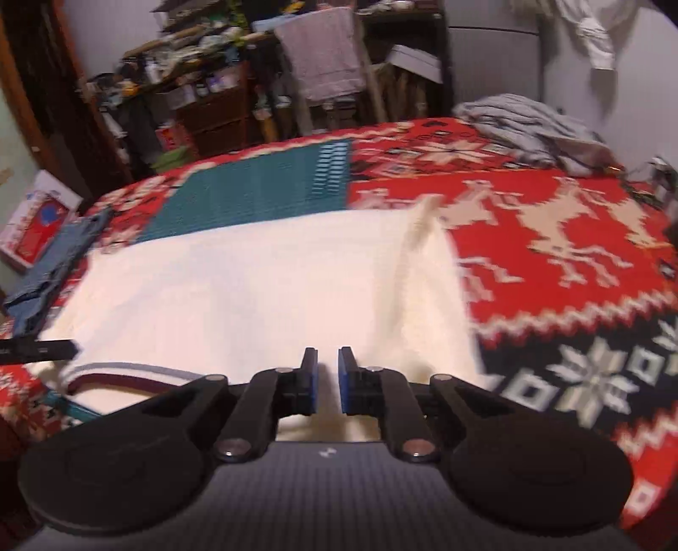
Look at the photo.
| mat position in the image | [263, 191] |
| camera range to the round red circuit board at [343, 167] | round red circuit board not found |
| towel pixel | [326, 55] |
| blanket (x, y) | [551, 263] |
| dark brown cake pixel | not in view |
